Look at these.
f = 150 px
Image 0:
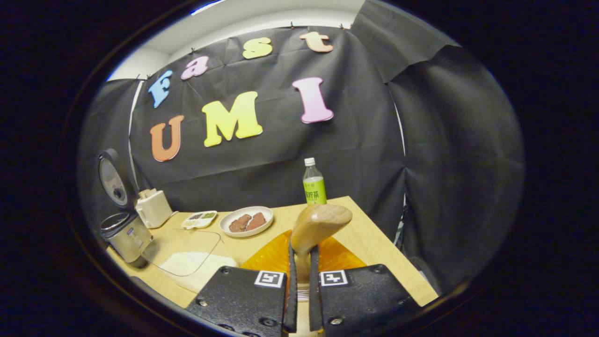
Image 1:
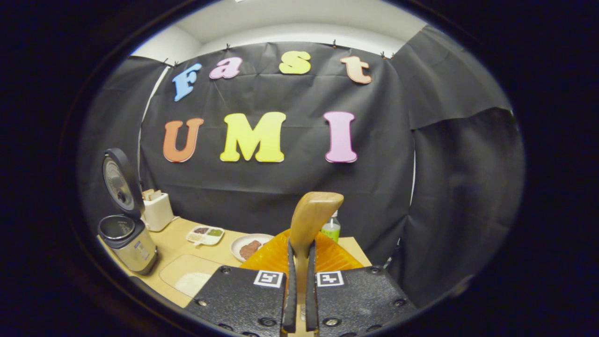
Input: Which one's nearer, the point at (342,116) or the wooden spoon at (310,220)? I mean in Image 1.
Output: The wooden spoon at (310,220).
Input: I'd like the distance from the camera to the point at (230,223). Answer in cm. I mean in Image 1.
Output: ~72.4 cm.
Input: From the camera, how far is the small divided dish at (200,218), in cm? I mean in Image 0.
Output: ~51.6 cm.
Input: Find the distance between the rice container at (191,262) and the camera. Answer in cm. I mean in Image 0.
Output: ~20.5 cm.
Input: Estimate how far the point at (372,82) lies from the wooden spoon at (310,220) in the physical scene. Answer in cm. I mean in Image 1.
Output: ~96.8 cm.
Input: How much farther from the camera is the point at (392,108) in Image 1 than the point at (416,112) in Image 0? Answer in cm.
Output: 18.3 cm.
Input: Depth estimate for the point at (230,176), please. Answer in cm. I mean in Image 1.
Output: ~71.9 cm.
